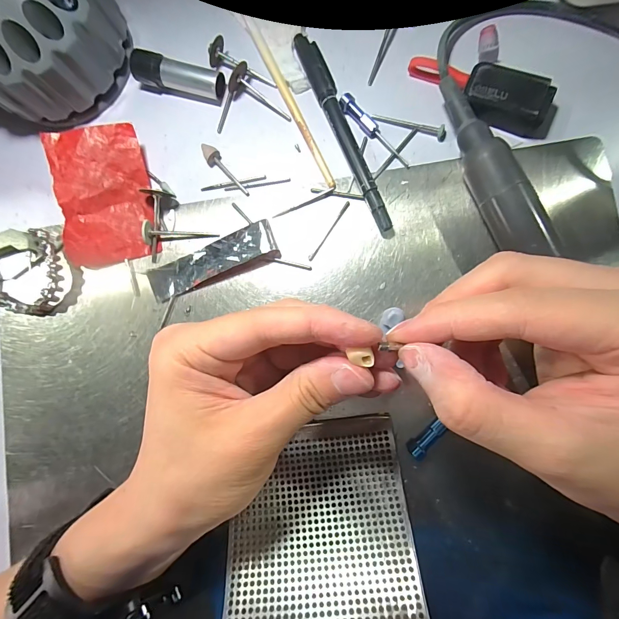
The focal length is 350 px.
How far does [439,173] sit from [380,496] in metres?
0.20

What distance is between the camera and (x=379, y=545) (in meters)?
0.18

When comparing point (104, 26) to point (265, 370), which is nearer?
point (265, 370)

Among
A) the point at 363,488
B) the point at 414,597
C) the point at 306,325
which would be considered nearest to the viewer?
the point at 306,325

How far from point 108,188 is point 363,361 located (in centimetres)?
19.9

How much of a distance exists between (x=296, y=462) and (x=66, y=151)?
0.24 metres

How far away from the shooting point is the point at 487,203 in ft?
0.65

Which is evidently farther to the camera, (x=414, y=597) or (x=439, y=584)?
(x=439, y=584)

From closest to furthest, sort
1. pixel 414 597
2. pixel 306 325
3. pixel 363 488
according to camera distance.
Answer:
1. pixel 306 325
2. pixel 414 597
3. pixel 363 488

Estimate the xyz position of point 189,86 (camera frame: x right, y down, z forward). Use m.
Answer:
(-0.078, -0.146, 0.227)

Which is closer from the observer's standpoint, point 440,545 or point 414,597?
point 414,597

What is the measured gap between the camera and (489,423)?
0.11m

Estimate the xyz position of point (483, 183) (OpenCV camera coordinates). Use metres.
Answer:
(0.099, -0.072, 0.198)

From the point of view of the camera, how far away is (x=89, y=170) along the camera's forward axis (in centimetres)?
21.7

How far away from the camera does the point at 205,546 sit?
0.726 ft

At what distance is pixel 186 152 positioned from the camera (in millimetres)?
235

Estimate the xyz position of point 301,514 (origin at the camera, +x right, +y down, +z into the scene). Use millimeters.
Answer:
(-4, 115, 194)

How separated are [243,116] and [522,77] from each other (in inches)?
6.78

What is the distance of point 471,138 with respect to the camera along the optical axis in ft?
0.65

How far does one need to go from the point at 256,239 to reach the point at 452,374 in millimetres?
140

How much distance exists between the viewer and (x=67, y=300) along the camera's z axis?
233 millimetres

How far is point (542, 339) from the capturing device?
113 mm

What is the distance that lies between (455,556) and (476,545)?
0.044ft
